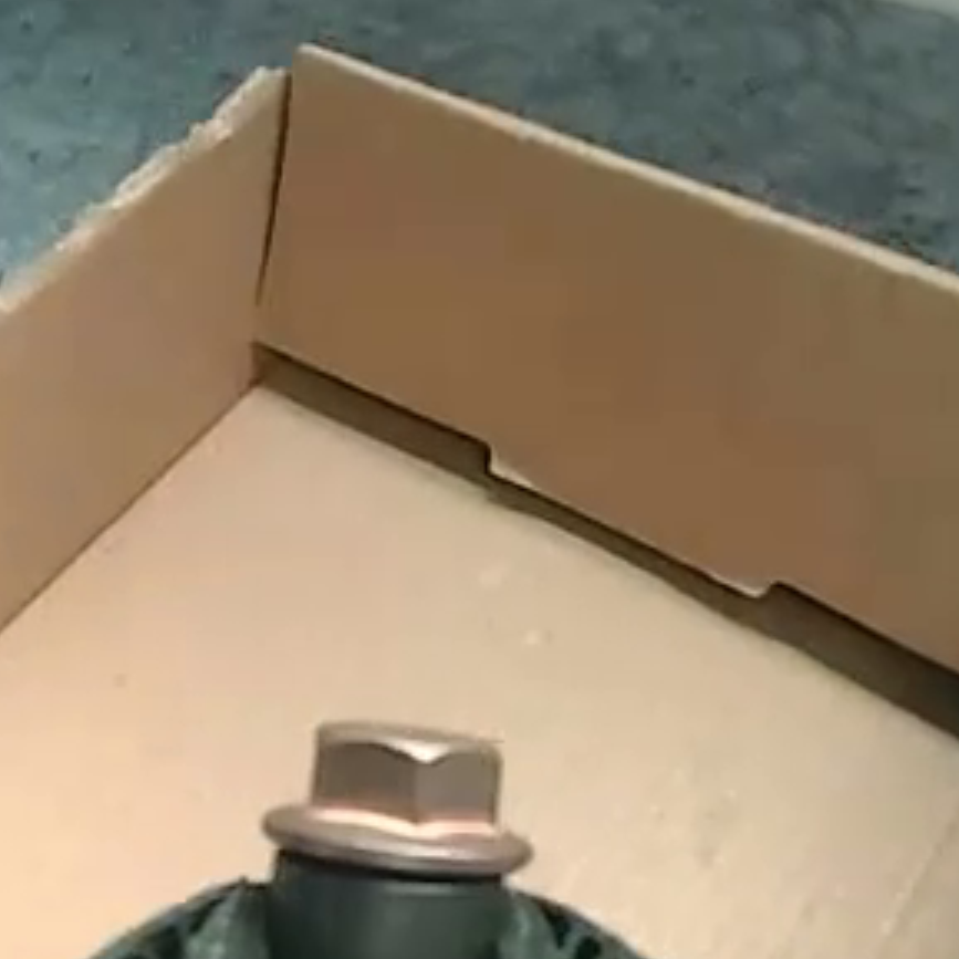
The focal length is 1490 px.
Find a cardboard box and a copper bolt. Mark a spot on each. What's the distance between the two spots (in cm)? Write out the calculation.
Cardboard box: pixel (821, 555), depth ≈ 21.4 cm
Copper bolt: pixel (403, 794), depth ≈ 11.3 cm
Gap across the image ≈ 6.2 cm
Depth gap = 21.4 - 11.3 = 10.1 cm
Distance = √(gap across the image² + depth gap²) = √(6.2² + 10.1²) = 11.9 cm
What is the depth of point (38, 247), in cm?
29.0
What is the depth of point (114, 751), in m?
0.218
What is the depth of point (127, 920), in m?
0.202
